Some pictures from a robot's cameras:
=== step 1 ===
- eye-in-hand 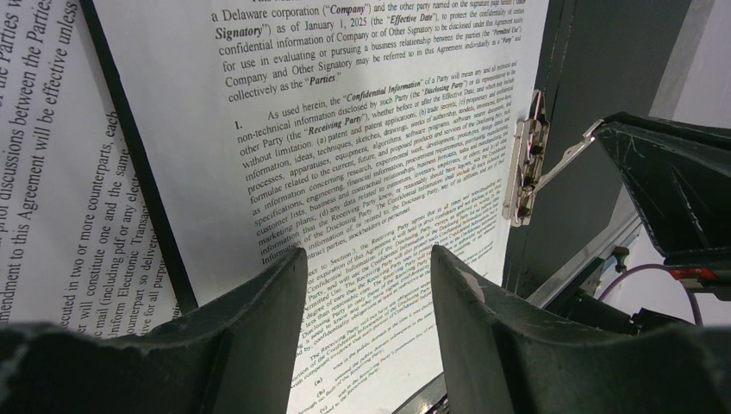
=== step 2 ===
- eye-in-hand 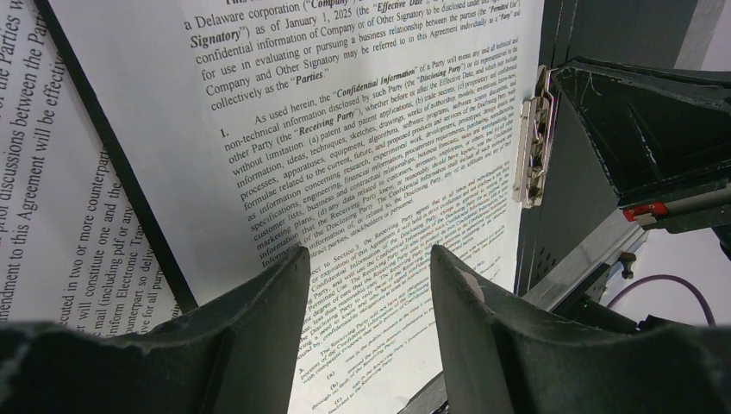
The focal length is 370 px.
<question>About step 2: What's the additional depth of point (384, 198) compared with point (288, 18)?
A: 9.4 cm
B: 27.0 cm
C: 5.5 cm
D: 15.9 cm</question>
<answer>C</answer>
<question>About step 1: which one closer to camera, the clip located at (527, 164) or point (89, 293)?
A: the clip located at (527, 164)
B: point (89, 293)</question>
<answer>B</answer>
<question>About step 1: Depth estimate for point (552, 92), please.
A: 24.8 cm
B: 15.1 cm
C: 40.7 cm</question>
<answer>A</answer>
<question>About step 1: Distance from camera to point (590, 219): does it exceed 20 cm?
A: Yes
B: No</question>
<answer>A</answer>
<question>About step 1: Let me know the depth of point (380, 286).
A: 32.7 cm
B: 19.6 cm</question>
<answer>B</answer>
